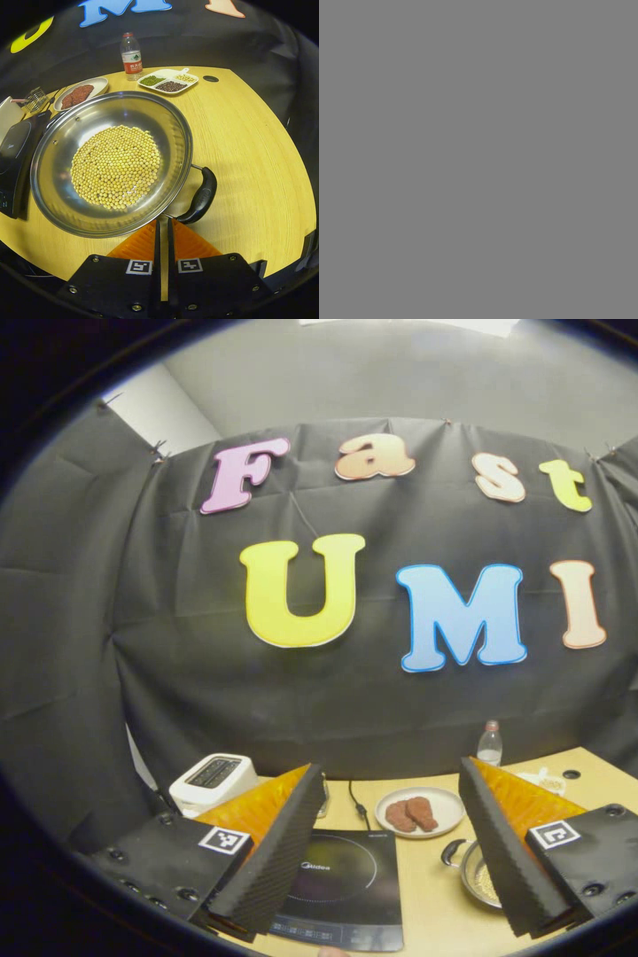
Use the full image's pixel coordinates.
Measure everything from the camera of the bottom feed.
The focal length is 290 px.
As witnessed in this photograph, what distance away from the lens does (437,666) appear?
0.696 meters

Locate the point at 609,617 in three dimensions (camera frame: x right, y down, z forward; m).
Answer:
(0.913, -0.082, 0.539)

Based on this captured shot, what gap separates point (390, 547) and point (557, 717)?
772mm

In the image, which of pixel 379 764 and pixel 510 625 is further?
pixel 379 764

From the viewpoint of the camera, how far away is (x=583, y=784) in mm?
379

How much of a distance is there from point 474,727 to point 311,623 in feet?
1.855

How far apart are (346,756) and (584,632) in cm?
85.4

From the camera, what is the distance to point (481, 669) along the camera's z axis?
2.168 ft

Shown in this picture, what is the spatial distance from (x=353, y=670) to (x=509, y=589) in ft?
1.651

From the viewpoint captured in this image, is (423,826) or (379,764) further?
(379,764)

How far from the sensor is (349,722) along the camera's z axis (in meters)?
0.745

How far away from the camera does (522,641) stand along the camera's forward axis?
63.2cm

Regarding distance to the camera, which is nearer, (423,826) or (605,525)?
(423,826)

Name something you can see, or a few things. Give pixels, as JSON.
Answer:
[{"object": "pot", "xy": [476, 874]}, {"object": "cooktop", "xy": [347, 878]}]

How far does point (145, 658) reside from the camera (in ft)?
2.744

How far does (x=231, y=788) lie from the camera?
0.508 metres

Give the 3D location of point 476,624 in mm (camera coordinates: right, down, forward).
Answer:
(414, -43, 662)

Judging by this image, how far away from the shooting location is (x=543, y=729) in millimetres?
606
